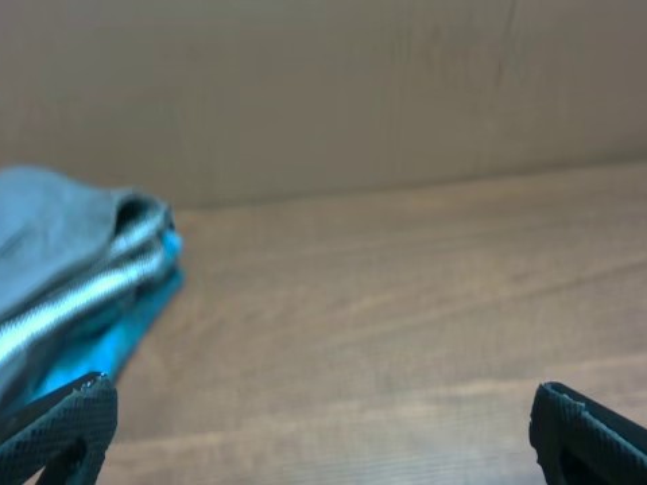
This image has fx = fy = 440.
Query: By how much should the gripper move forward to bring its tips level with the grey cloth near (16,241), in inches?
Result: 9.9 inches
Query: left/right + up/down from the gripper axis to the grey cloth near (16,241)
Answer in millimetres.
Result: 257 millimetres left, 85 millimetres down
